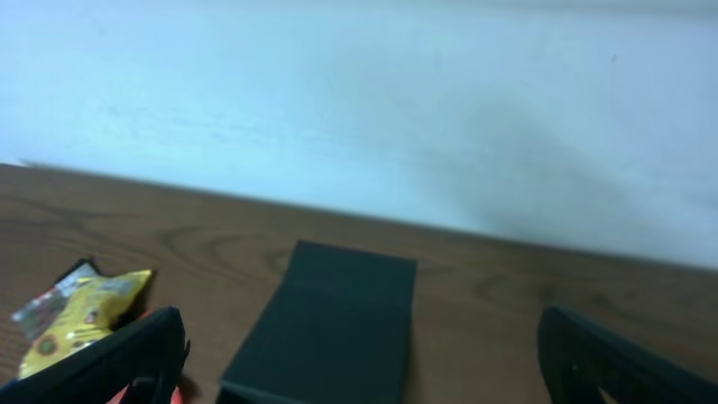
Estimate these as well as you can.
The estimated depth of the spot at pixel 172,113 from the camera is 0.590 meters.
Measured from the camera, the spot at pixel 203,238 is 0.631 meters away.
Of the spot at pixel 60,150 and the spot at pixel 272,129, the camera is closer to the spot at pixel 272,129.
